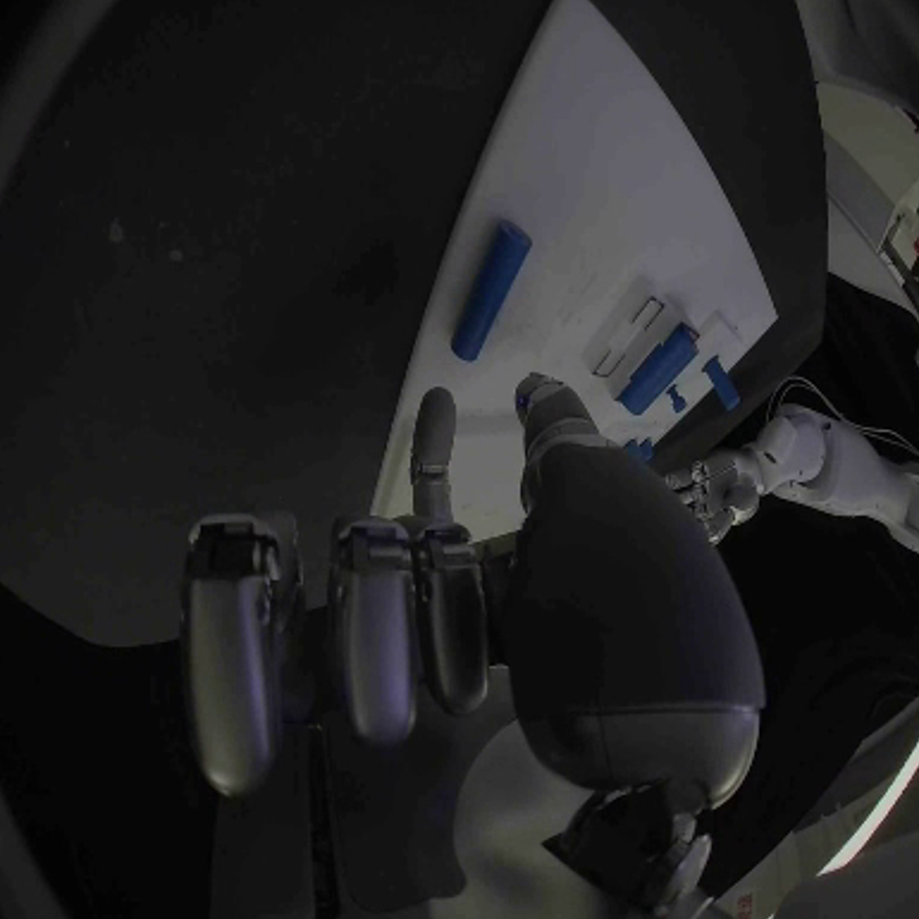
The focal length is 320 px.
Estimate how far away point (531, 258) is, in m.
0.126
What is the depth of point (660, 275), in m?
0.160
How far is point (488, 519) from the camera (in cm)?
36.3
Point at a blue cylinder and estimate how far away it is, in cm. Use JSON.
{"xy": [507, 251], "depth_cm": 10.3}
